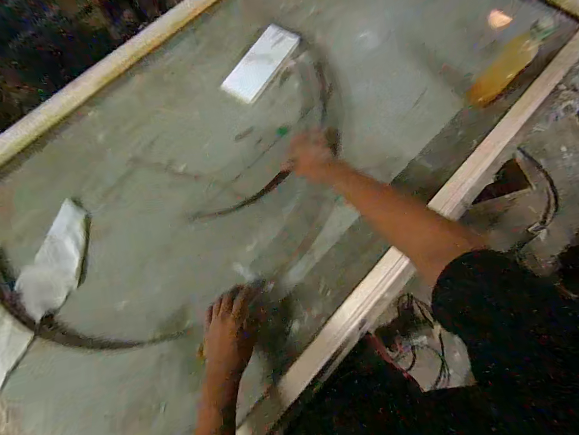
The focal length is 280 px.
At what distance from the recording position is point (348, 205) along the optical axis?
61.7 cm

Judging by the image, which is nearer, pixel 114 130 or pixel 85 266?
pixel 85 266

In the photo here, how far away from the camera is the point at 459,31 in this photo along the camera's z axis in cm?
75.2

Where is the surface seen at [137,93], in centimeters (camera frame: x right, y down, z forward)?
(-39.2, -32.0, 71.6)

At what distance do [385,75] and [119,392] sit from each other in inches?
37.30

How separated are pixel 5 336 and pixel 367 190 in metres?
0.833

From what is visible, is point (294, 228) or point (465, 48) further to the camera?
point (465, 48)

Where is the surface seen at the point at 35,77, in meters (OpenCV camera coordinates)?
(-0.621, -0.341, 0.680)

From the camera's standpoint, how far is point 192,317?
1.954 ft

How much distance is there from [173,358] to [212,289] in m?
0.151

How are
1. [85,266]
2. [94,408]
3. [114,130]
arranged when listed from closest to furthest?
[94,408], [85,266], [114,130]

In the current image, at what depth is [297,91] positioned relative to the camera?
713 millimetres

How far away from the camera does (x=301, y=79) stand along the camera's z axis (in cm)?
71.7

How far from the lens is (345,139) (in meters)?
0.701

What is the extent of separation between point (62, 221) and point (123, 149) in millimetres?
221

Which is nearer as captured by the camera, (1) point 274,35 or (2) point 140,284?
(2) point 140,284

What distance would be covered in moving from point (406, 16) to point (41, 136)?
1023 millimetres

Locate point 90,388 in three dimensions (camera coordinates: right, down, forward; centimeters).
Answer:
(-37.7, 32.4, 52.8)

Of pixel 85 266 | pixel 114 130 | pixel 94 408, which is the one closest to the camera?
pixel 94 408

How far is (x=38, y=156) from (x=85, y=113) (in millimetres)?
157

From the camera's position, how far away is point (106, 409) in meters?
0.520

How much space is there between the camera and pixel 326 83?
2.378 ft

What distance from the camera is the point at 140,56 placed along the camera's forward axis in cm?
71.9
